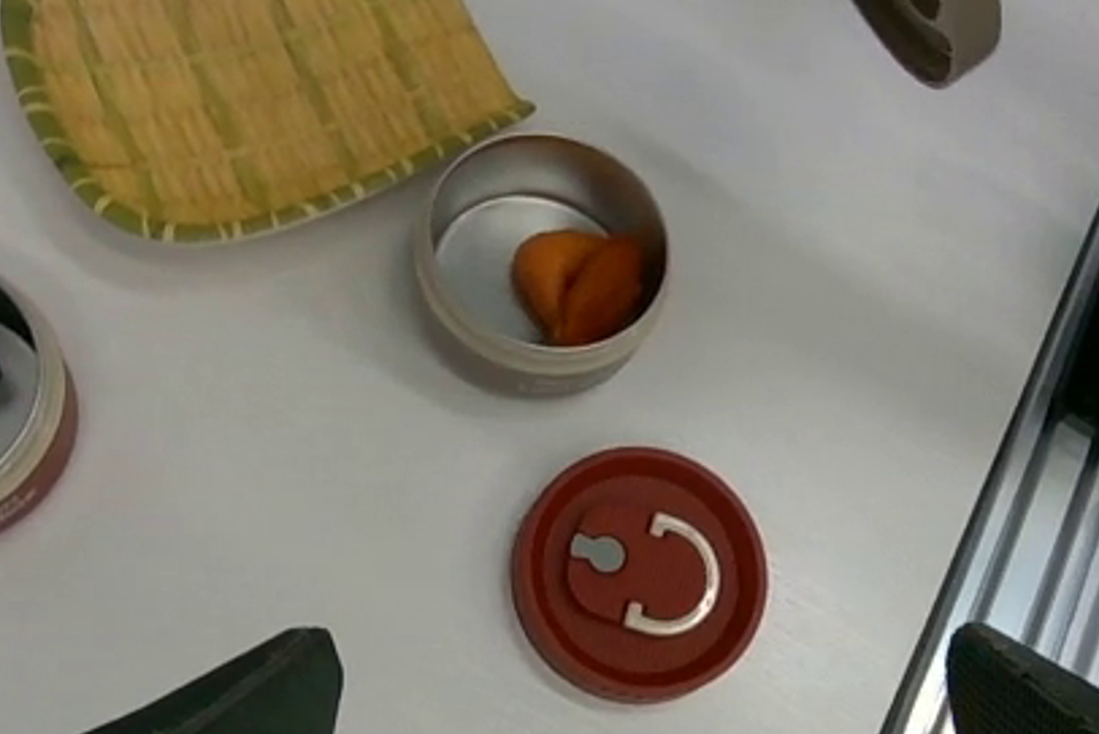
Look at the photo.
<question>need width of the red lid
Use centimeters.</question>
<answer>Approximately 11.5 centimetres</answer>
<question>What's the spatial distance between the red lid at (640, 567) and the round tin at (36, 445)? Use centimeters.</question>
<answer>Approximately 24.6 centimetres</answer>
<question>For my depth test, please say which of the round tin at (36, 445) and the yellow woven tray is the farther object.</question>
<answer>The yellow woven tray</answer>
